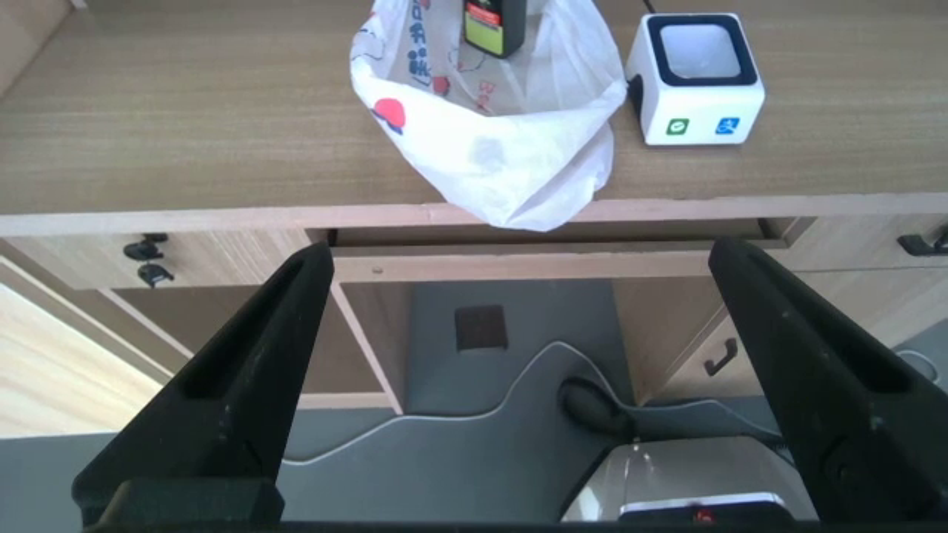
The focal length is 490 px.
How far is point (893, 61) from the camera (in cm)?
52.6
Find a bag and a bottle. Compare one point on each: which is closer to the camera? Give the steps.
Bag: at (495, 123), depth ≈ 34.5 cm
Bottle: at (495, 36), depth ≈ 50.0 cm
Comparison: 34.5 < 50.0
Answer: bag
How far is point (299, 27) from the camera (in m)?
0.560
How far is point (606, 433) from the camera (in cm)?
99.4
